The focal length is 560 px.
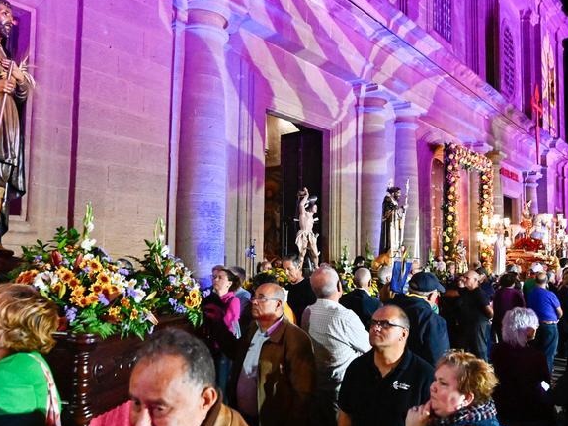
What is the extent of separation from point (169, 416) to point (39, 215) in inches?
276

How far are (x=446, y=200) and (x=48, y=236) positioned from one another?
14935 millimetres

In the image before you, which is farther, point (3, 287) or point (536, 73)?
point (536, 73)

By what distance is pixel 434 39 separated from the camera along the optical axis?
1823 centimetres

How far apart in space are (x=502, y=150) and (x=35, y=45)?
71.5 ft

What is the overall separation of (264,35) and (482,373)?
11164 mm

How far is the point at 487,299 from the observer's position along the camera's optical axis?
302 inches

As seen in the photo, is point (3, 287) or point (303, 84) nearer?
point (3, 287)

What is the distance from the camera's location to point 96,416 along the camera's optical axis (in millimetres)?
3385

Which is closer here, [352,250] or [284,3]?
[284,3]

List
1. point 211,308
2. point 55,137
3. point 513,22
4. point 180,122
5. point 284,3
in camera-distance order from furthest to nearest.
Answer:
1. point 513,22
2. point 284,3
3. point 180,122
4. point 55,137
5. point 211,308

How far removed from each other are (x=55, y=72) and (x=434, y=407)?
752 cm

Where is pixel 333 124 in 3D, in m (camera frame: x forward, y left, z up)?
(14.97, -1.30, 2.36)

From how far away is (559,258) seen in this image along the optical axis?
75.0ft

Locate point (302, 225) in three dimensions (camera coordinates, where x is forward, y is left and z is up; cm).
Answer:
(1258, -41, -29)

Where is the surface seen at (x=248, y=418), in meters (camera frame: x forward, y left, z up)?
(4.02, 0.26, -1.49)

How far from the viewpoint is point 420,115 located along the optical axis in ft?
59.5

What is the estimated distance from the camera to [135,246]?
8709 millimetres

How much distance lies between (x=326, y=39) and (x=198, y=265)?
282 inches

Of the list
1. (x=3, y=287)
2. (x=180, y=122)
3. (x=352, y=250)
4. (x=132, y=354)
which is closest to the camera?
(x=3, y=287)

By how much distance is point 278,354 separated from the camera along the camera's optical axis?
12.7 ft

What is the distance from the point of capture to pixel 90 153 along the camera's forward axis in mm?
8343

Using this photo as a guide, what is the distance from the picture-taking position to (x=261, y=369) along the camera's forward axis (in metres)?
3.87
